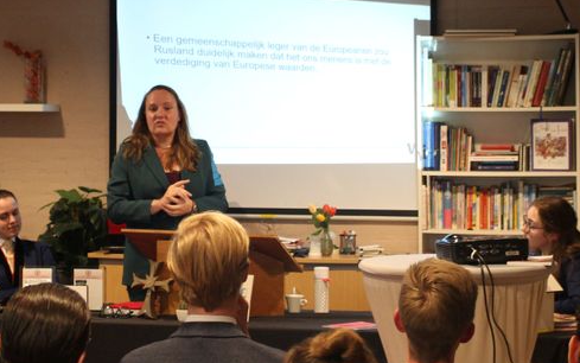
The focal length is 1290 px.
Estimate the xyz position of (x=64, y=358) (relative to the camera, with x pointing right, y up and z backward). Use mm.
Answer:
(-472, -370, -2727)

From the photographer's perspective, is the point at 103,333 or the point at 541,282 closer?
the point at 541,282

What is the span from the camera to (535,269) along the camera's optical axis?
3952 millimetres

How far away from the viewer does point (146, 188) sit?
19.4 ft

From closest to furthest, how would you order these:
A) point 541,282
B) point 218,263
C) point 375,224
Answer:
1. point 218,263
2. point 541,282
3. point 375,224

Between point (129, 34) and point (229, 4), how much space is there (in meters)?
0.70

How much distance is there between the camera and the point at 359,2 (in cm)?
807

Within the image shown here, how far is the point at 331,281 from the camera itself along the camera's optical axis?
23.9 feet

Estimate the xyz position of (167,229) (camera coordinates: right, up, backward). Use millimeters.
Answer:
(-541, -212, -5742)

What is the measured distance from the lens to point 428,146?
777 centimetres

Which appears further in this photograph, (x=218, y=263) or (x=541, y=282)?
(x=541, y=282)

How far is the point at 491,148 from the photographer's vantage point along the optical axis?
7.74 metres

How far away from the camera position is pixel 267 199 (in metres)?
8.39

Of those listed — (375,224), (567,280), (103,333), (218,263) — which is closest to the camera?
(218,263)

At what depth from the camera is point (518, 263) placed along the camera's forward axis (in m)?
4.00

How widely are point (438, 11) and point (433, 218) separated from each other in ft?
4.19

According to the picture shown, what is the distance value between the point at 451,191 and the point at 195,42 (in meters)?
1.92

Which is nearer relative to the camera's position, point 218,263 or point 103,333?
point 218,263

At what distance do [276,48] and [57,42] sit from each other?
1.51m

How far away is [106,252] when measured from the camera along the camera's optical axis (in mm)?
8056

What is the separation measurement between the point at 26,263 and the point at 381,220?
251 centimetres

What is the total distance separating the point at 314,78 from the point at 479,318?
4.55 meters

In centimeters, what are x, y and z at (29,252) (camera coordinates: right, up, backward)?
(-133, -36, -661)
